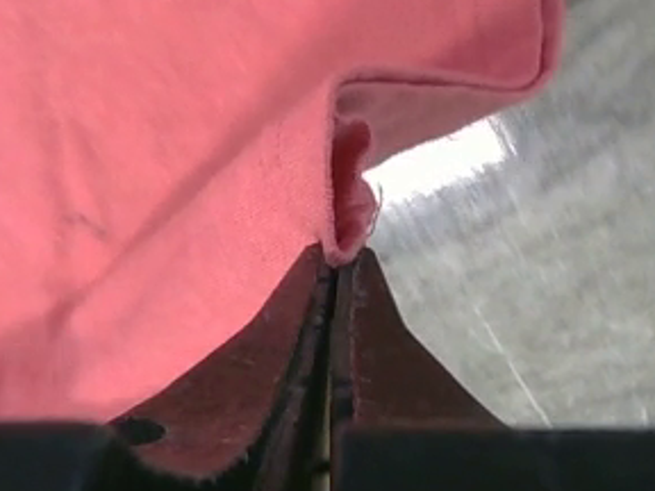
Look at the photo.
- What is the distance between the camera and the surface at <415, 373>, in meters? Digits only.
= 0.092
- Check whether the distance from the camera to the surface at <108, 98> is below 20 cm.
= Nope
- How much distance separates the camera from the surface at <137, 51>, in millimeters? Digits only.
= 237
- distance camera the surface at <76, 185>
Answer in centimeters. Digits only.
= 26.3
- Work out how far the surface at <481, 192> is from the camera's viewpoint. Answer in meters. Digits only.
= 0.227
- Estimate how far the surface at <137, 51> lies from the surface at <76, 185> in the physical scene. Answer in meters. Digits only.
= 0.049
